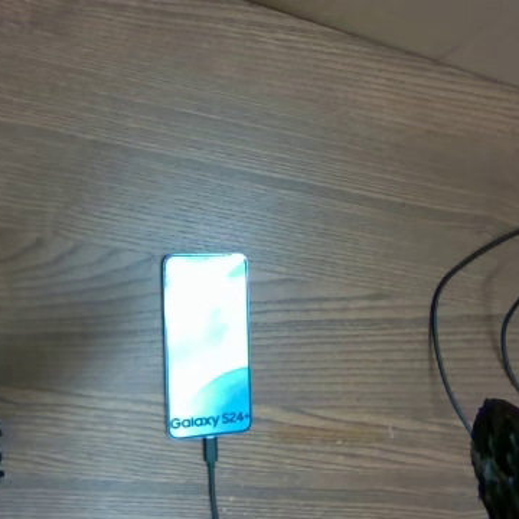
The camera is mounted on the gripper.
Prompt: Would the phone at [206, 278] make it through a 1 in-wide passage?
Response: no

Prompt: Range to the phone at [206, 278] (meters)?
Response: 0.411 m

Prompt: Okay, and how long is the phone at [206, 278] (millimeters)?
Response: 157 mm

